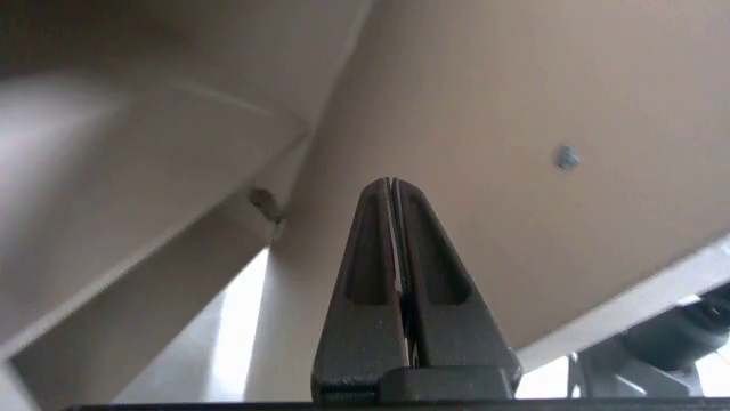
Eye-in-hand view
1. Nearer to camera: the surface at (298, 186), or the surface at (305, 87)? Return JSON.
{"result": "surface at (305, 87)"}
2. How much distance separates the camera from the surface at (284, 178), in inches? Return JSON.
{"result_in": 21.5}
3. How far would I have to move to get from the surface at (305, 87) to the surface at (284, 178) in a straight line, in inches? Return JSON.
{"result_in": 5.7}
